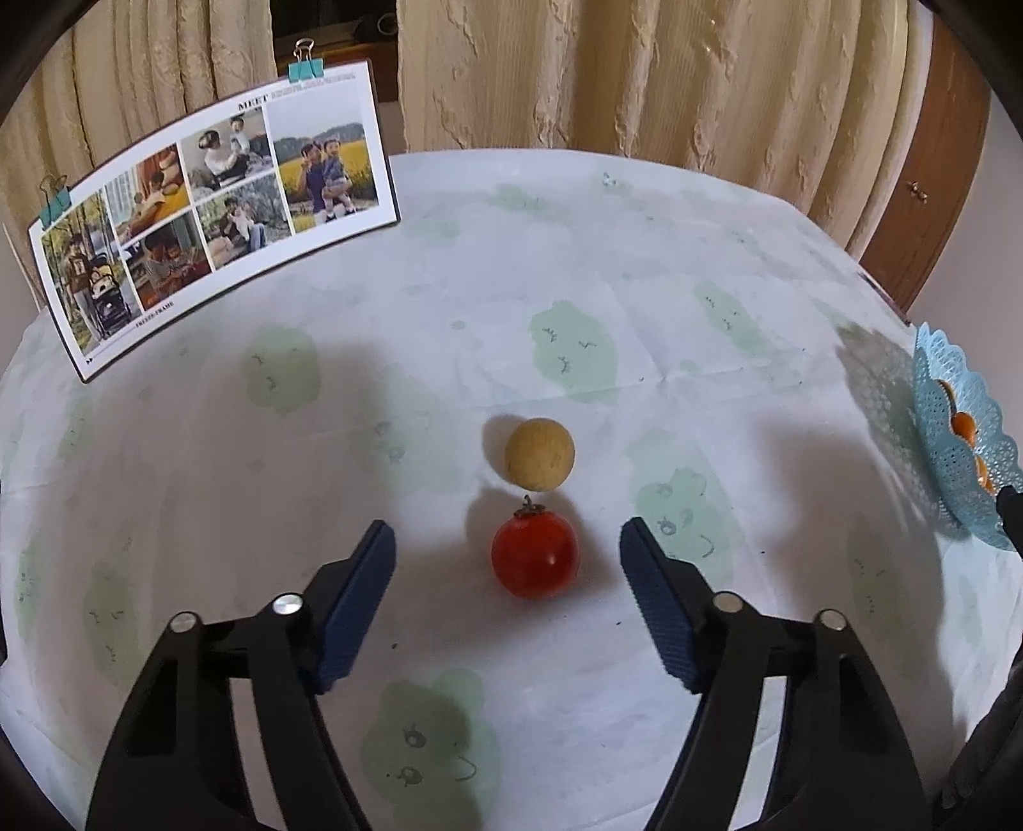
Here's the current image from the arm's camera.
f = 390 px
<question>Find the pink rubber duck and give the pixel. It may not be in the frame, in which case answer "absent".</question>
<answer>absent</answer>
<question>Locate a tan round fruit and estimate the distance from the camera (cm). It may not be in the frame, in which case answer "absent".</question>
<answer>(539, 454), 13.5 cm</answer>
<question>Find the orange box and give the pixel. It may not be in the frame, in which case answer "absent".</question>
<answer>absent</answer>
